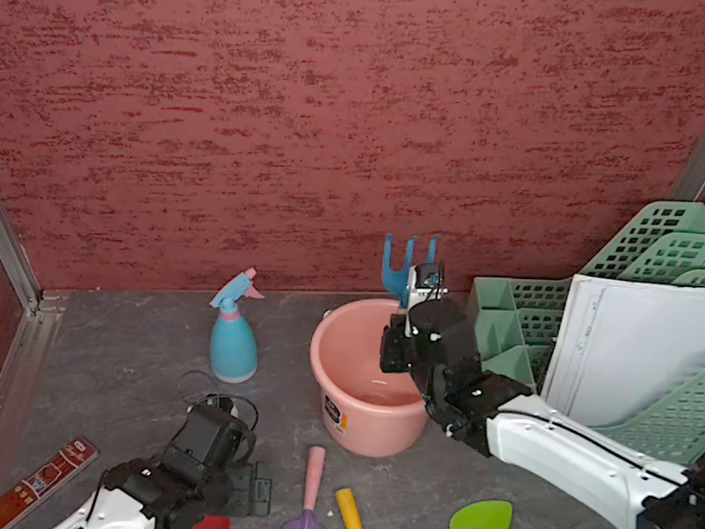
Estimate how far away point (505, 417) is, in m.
0.62
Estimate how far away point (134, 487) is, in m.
0.59
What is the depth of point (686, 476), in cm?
50.0
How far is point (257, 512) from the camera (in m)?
0.77
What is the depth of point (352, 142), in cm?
100.2
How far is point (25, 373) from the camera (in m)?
1.15
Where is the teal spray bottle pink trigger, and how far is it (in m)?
(234, 347), 1.068 m
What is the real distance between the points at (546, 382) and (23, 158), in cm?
91.9
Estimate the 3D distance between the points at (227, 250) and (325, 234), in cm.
19.2
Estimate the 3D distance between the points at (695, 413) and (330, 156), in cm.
67.8
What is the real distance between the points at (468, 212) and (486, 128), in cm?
17.0
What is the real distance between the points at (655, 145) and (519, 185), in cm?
21.7
